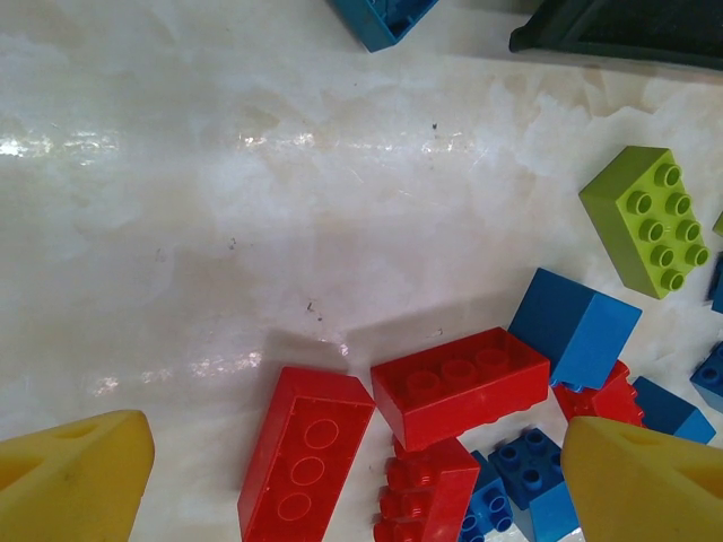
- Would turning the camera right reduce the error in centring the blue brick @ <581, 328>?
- Yes
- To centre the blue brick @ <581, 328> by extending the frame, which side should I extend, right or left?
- Right
